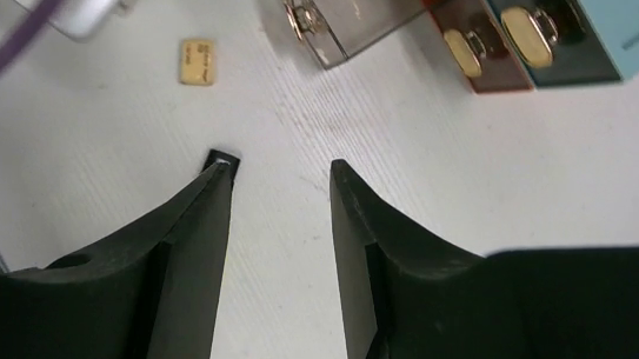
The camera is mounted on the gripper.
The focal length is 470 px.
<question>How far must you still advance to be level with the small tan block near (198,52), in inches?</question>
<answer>Close to 6.6 inches.</answer>
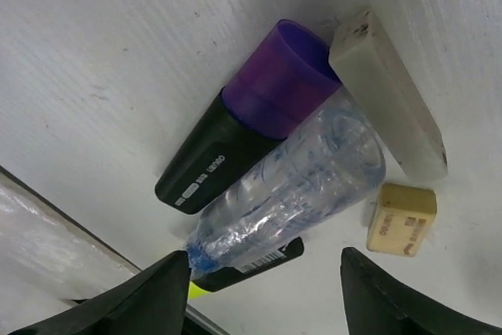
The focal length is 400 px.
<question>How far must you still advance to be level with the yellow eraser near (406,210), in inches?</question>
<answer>Close to 0.6 inches.</answer>
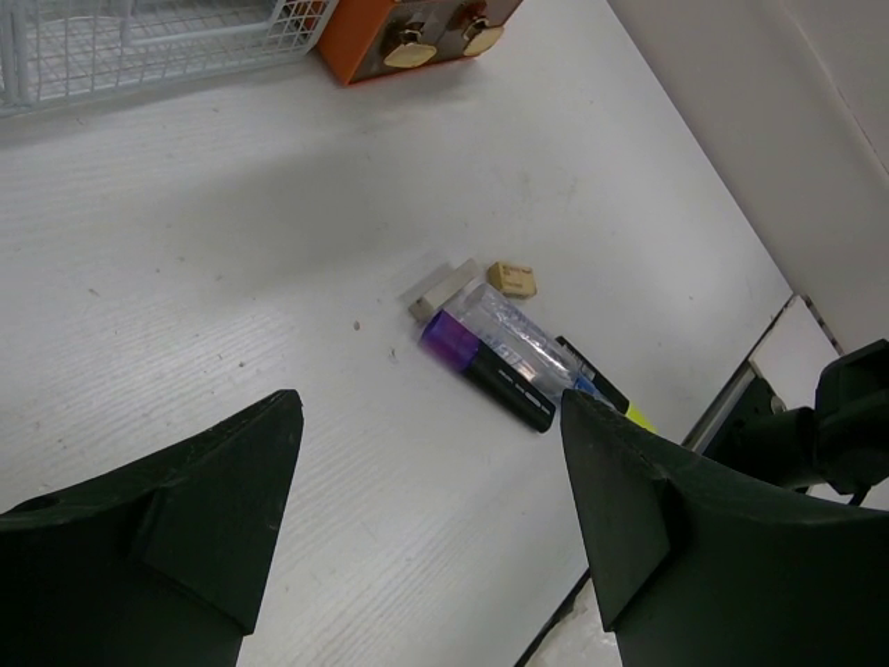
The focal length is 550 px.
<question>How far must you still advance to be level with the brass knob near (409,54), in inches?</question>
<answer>Close to 12.1 inches.</answer>
